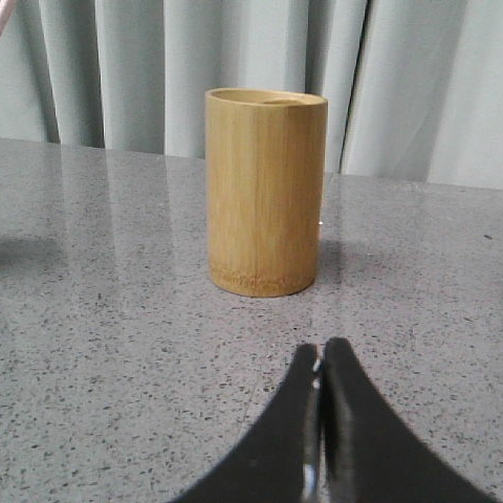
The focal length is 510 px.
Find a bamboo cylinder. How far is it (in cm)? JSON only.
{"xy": [265, 135], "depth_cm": 30.8}
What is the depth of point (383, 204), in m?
0.569
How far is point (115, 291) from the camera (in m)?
0.343
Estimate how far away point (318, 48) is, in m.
0.659
